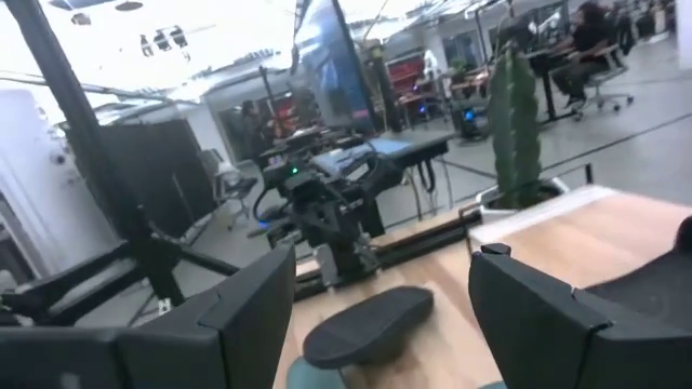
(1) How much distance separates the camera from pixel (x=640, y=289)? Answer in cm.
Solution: It's roughly 25.7 centimeters from the lens.
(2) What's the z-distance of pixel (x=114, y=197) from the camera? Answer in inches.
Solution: Somewhere near 25.0 inches.
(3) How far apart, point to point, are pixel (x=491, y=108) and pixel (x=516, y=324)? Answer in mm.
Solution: Straight line: 524 millimeters.
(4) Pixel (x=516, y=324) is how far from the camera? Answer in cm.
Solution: It's about 7.9 centimeters away.
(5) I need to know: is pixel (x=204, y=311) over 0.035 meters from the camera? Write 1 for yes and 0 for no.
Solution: 1
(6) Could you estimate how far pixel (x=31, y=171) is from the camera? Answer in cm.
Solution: Roughly 356.2 centimeters.
